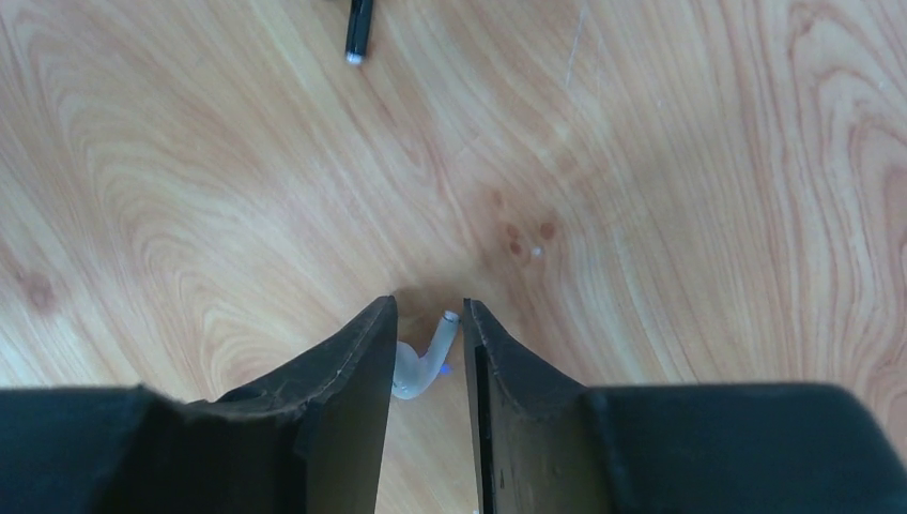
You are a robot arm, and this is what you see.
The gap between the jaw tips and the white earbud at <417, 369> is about 21 mm.
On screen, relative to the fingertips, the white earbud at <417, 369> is lower.
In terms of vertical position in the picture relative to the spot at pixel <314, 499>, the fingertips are further up.
